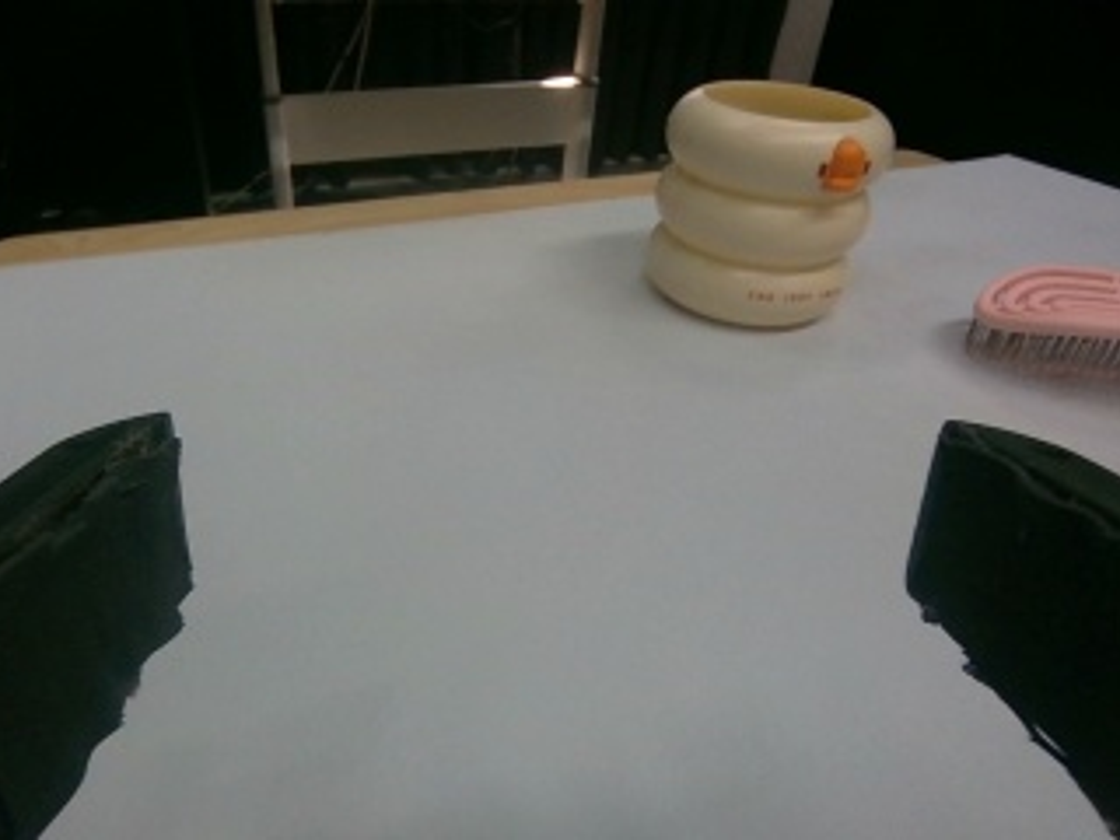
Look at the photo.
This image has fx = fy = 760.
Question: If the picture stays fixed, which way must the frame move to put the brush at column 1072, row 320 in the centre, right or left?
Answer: right

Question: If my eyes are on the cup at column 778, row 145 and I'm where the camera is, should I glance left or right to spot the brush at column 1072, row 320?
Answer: right

